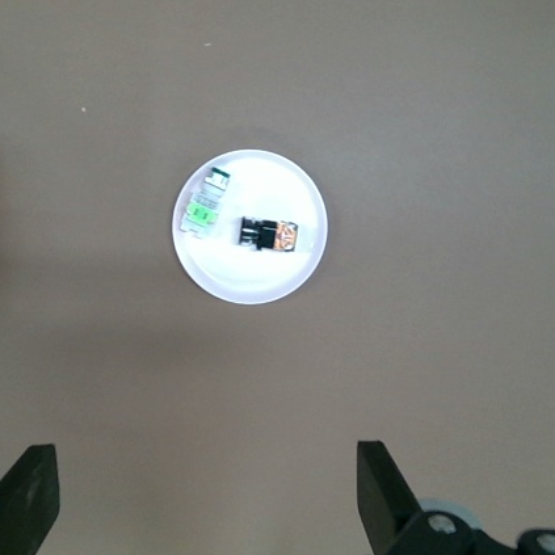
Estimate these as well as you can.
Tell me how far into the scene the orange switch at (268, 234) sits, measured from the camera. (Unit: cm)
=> 61.6 cm
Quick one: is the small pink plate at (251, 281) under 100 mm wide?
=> no
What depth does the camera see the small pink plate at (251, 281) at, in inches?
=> 24.8 in
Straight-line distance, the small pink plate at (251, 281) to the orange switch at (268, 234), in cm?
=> 6.3 cm
